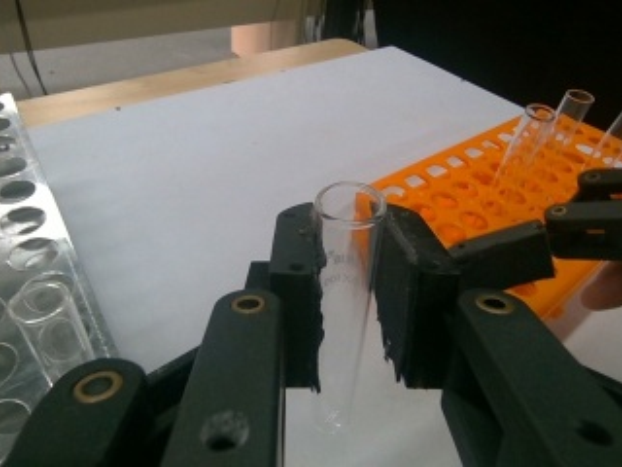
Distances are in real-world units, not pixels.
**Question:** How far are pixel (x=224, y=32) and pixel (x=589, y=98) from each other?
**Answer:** around 2583 millimetres

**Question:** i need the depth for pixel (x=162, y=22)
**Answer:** around 1442 millimetres

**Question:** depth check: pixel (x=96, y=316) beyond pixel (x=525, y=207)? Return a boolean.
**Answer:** false

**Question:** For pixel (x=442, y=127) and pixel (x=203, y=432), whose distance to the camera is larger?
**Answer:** pixel (x=442, y=127)

